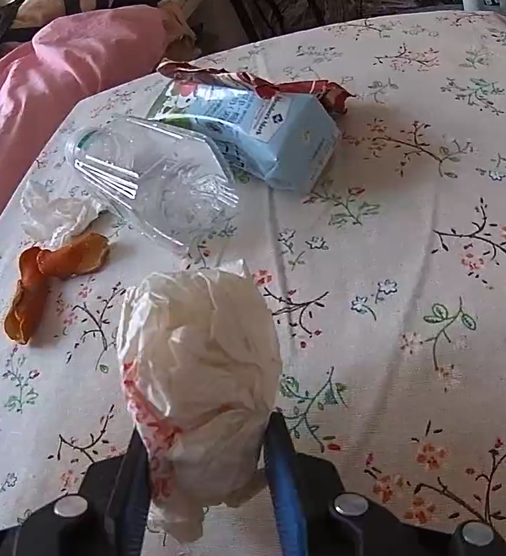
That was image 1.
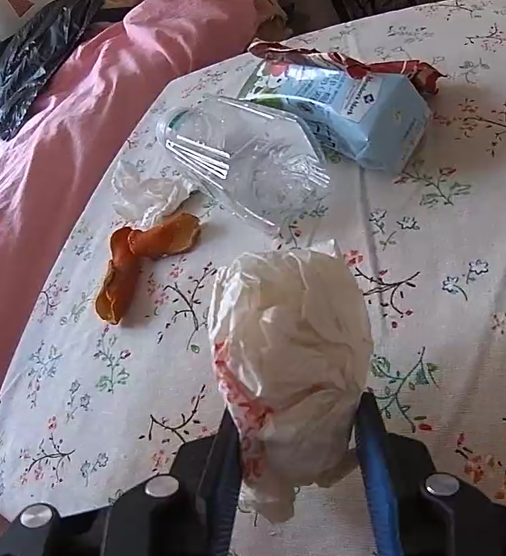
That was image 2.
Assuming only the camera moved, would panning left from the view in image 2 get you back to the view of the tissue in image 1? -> no
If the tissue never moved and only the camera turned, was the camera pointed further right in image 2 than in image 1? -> no
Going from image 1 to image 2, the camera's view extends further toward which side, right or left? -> left
